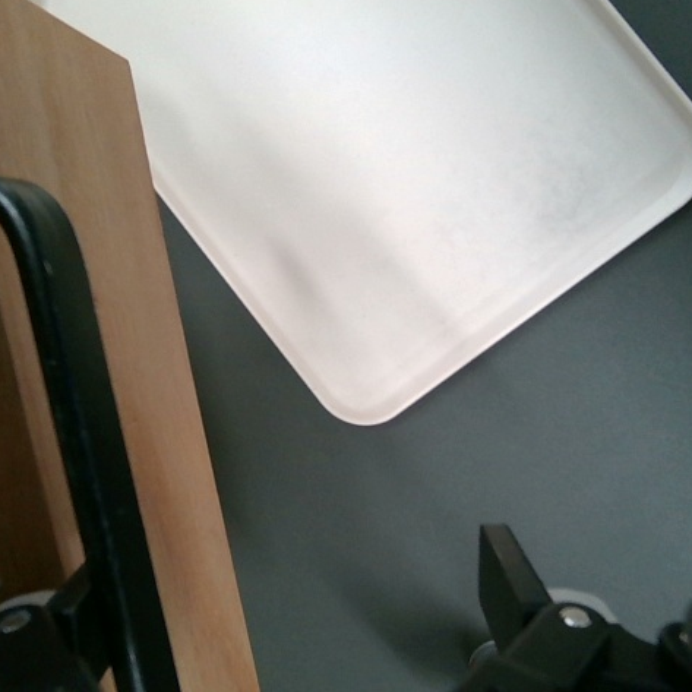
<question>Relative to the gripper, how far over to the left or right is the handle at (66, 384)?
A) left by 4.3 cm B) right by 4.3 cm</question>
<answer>A</answer>
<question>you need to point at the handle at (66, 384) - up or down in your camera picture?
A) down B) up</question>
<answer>B</answer>
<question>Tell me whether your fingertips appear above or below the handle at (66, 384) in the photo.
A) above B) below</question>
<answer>B</answer>
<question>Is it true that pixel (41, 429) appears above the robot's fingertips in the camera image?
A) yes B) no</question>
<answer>A</answer>
